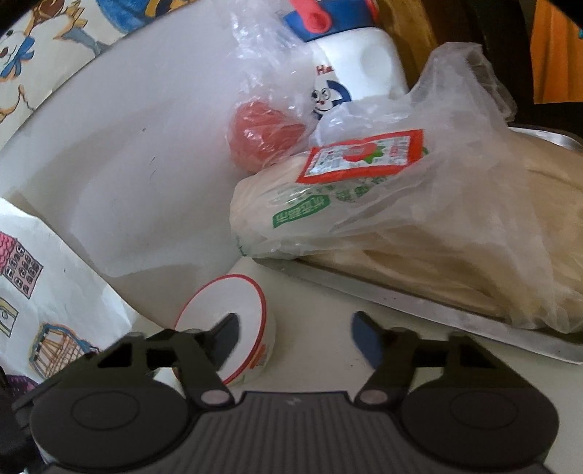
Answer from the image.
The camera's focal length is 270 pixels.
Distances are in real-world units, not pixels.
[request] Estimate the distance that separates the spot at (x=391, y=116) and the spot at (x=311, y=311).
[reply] Roughly 14.3 cm.
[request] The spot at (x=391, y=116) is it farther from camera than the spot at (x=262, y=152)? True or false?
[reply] False.
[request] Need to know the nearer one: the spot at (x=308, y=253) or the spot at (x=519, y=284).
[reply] The spot at (x=519, y=284).
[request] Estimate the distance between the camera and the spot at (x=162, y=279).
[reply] Roughly 23.0 cm.
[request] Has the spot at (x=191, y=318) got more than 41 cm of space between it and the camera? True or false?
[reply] False.
